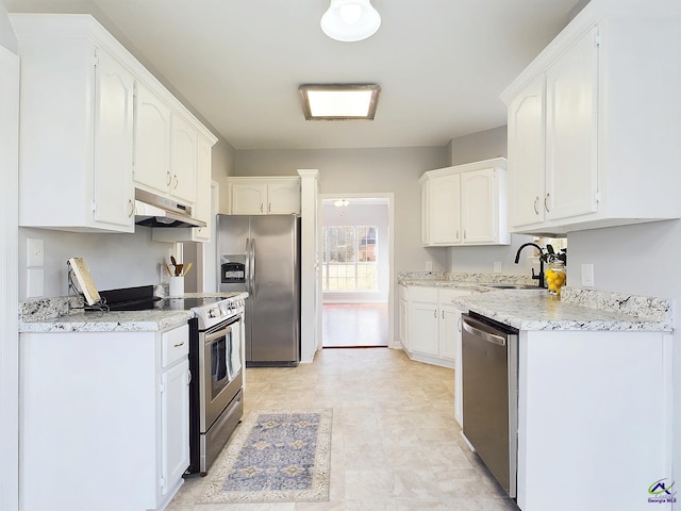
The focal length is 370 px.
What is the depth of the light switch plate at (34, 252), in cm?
172.0
